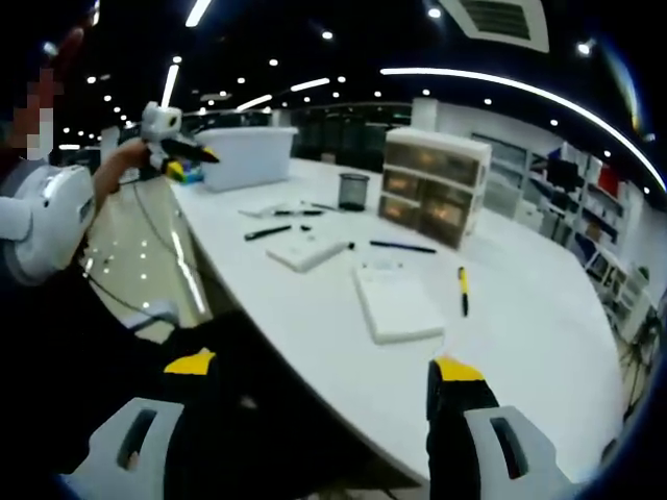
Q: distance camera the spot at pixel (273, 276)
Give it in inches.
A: 12 inches
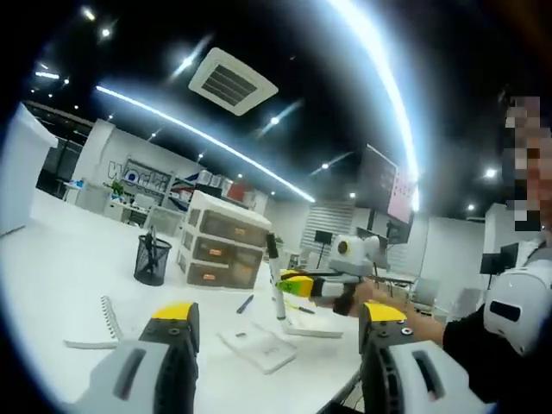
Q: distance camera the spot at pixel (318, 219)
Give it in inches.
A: 221 inches
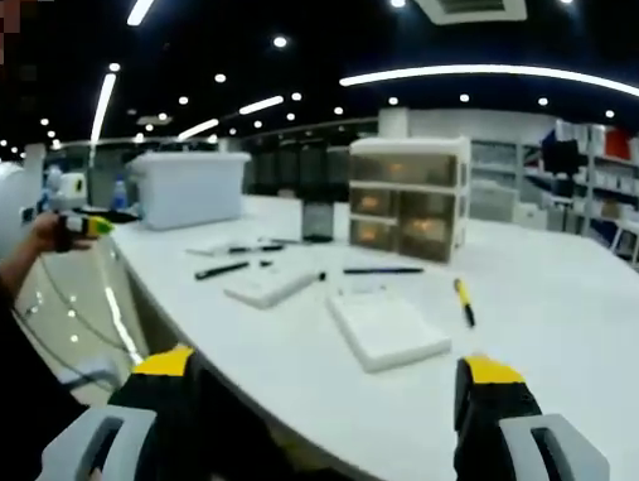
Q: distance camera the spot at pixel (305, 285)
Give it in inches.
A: 15 inches
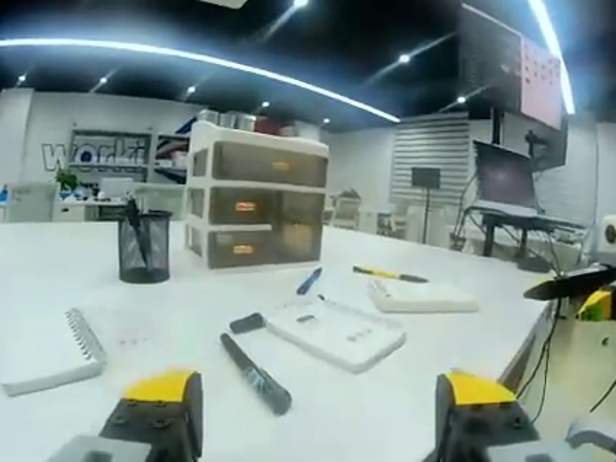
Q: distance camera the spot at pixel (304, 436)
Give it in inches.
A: 6 inches
